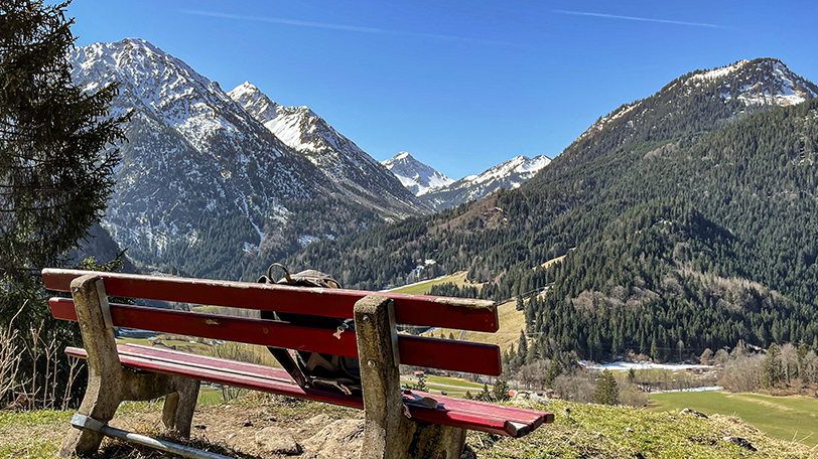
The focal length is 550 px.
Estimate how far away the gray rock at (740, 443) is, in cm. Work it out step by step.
Endpoints: (723, 437), (757, 449)
Physical span ≈ 41.9 cm
Span in pixels = sqrt((757 - 723)^2 + (449 - 437)^2) = 36 px
Depth = focal length * physical span / span in pixels = 550 * 41.9 / 36 = 640.1 cm
